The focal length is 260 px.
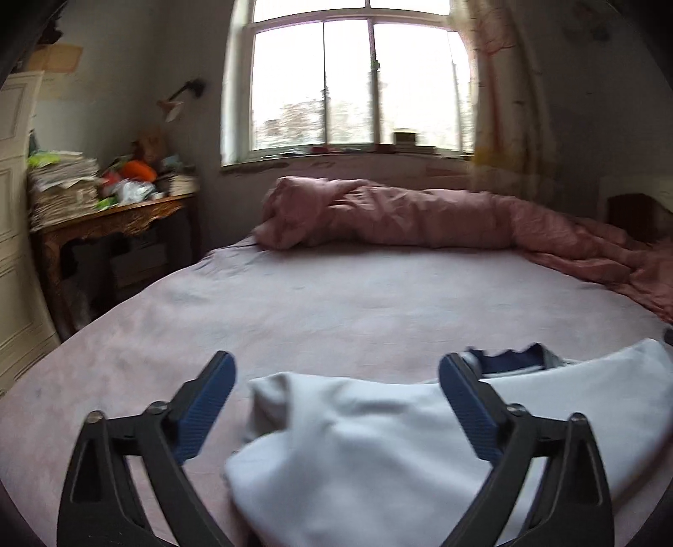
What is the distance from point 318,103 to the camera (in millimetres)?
1182

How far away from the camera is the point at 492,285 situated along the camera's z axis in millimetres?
543

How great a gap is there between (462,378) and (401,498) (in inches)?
4.00

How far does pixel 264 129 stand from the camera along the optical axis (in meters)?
1.27

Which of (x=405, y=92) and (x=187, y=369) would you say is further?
(x=405, y=92)

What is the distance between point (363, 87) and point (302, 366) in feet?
4.71

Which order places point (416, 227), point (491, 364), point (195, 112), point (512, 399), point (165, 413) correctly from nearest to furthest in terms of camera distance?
point (165, 413)
point (512, 399)
point (491, 364)
point (416, 227)
point (195, 112)

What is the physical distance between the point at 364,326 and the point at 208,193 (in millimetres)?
1254

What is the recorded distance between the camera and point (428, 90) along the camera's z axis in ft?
3.51

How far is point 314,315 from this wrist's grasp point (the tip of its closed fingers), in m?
0.30

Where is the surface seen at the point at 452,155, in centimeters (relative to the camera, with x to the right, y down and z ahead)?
(58.1, -62.6, 107.5)

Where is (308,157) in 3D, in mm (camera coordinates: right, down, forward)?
(-129, -597, 1137)

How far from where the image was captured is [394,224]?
83.6cm

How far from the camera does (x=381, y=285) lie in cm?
55.2

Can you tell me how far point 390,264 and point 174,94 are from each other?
1488 millimetres

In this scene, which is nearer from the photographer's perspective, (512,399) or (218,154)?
(512,399)

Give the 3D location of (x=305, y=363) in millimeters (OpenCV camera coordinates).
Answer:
(-38, 104, 317)

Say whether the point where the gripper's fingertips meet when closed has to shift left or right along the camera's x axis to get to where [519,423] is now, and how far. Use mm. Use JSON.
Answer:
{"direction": "right", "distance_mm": 56}

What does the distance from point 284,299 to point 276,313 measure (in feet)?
0.18

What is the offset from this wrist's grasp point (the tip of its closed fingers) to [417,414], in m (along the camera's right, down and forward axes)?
(0.068, 0.074, 0.054)

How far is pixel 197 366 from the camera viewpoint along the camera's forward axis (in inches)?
11.51

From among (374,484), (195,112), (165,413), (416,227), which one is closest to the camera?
(165,413)

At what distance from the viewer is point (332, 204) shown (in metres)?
0.84

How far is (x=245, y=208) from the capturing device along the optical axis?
1.25 m

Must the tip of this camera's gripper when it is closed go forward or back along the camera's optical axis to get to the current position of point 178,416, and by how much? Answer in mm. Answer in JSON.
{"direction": "back", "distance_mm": 68}
